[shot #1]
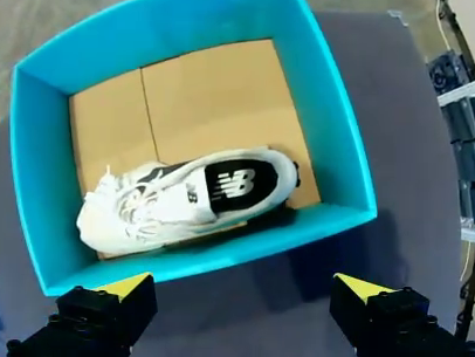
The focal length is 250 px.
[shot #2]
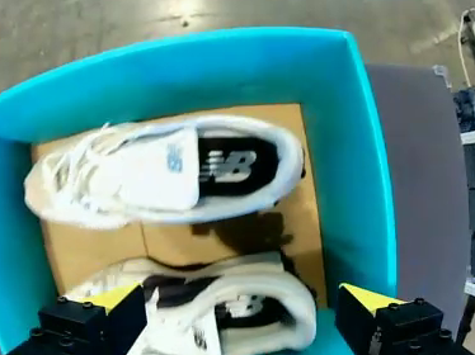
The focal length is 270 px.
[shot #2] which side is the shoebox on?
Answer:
right
